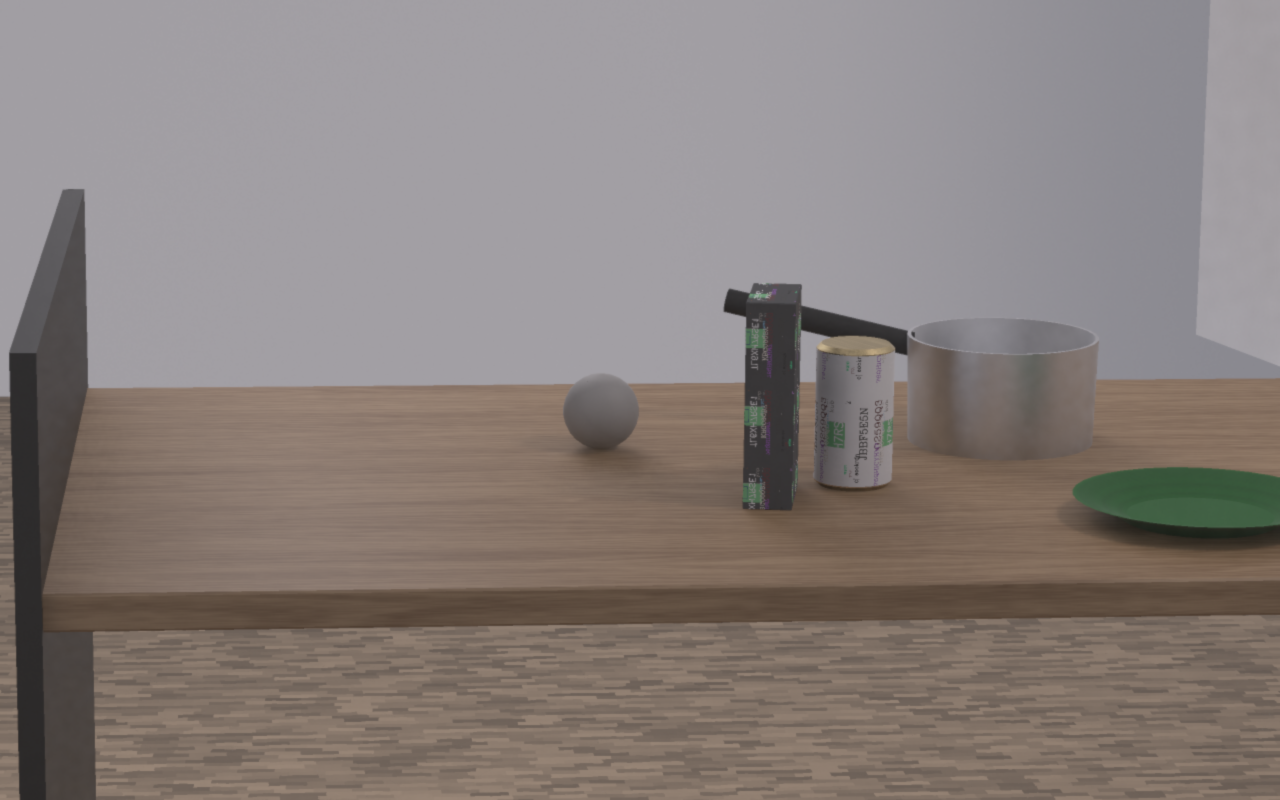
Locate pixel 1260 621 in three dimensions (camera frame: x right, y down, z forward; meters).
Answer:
(1.007, 0.359, 6.202)

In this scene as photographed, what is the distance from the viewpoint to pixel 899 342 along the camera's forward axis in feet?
11.184

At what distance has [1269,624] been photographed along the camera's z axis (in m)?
6.185

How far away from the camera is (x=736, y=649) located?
600.4 centimetres

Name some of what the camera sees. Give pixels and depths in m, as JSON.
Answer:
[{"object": "pot", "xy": [982, 385], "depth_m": 3.328}, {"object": "plate", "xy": [1187, 500], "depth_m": 3.185}]

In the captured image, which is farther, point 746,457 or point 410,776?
point 410,776

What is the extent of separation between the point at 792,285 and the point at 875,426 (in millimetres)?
138

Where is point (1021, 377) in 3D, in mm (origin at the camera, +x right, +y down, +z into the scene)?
(332, -20, 3323)

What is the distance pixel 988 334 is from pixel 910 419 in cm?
13.6

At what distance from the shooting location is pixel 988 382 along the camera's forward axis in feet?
10.911

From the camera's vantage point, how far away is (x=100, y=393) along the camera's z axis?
140.45 inches

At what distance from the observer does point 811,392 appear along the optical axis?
11.840 feet

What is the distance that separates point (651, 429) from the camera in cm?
344.4

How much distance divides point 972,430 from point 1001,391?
0.044 m

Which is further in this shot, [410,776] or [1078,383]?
[410,776]

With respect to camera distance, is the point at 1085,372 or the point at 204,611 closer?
the point at 204,611

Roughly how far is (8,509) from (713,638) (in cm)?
148.0

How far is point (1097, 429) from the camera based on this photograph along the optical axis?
346.6cm
